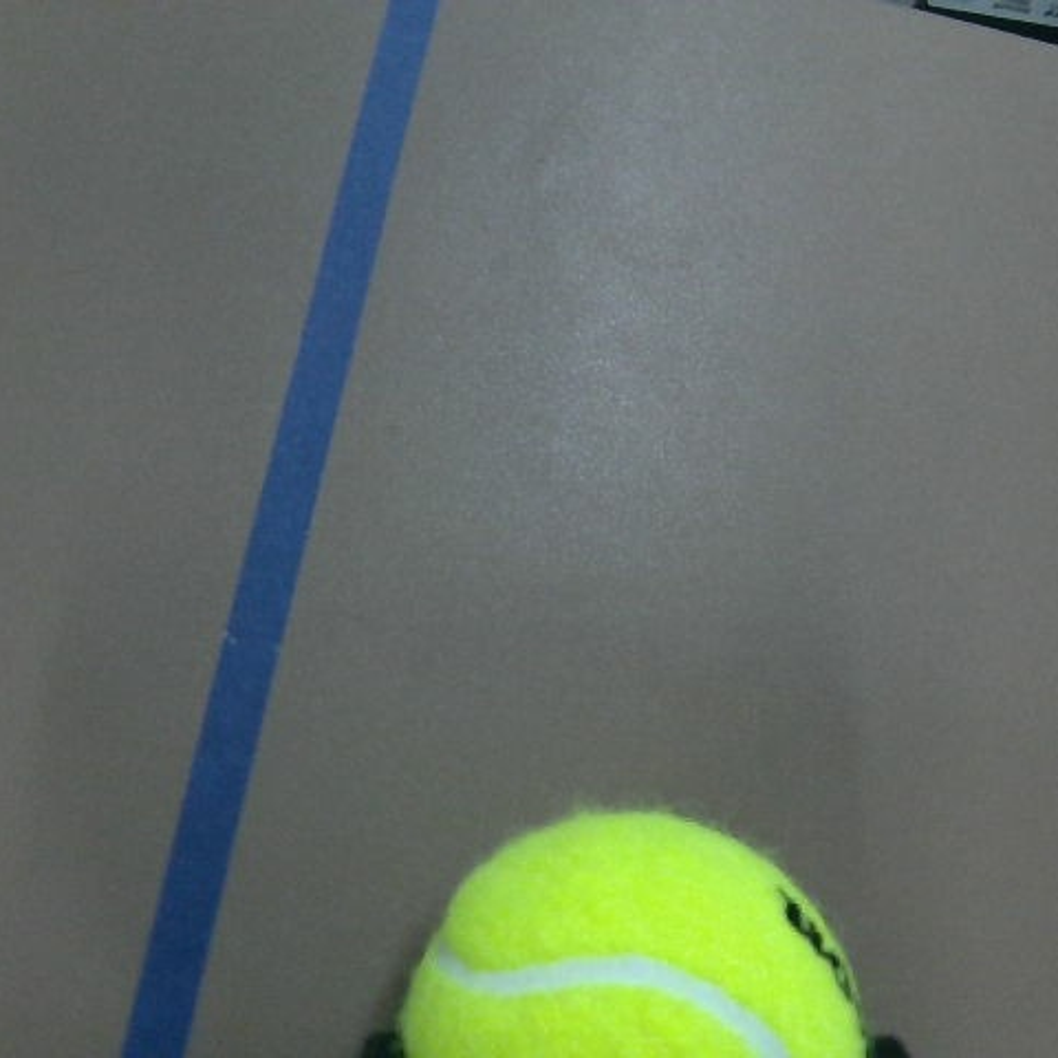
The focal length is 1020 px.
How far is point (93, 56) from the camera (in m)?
0.202
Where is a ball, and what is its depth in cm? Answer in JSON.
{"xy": [633, 937], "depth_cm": 13.1}
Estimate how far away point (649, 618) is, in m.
0.193
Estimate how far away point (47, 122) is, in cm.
19.8
